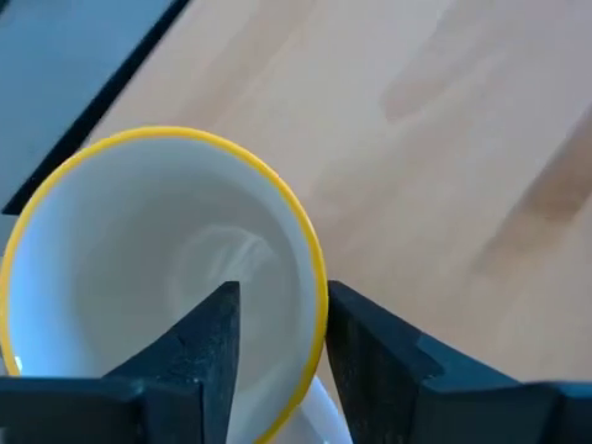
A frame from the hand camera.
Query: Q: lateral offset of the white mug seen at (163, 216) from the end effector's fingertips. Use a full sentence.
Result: The sideways correction needed to align the end effector with the white mug seen at (163, 216) is 3.5 centimeters to the left.
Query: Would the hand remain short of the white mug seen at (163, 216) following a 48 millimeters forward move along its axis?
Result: No.
